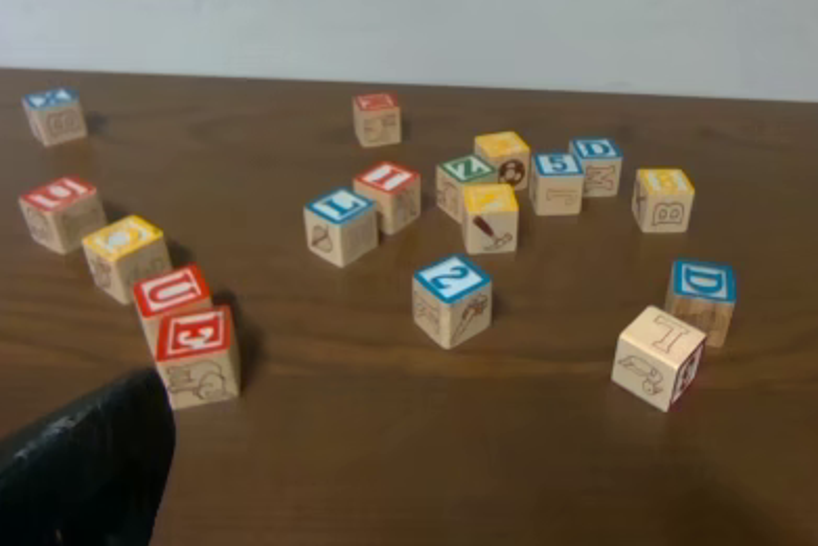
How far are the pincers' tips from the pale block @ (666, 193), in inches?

The separation between the fingertips and the pale block @ (666, 193) measures 13.5 inches.

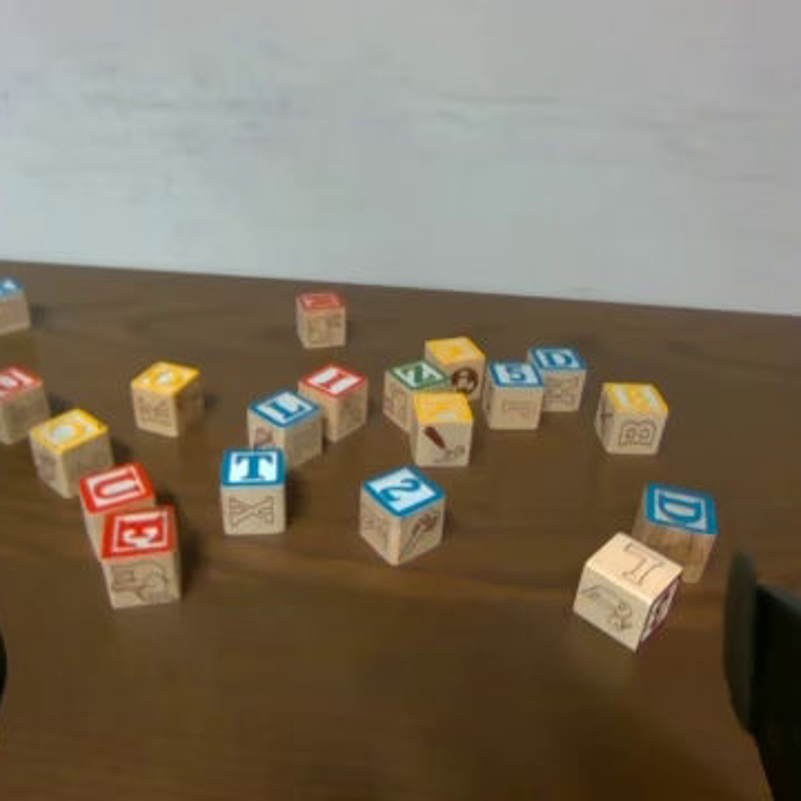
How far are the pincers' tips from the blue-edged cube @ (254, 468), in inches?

The separation between the fingertips and the blue-edged cube @ (254, 468) measures 10.2 inches.

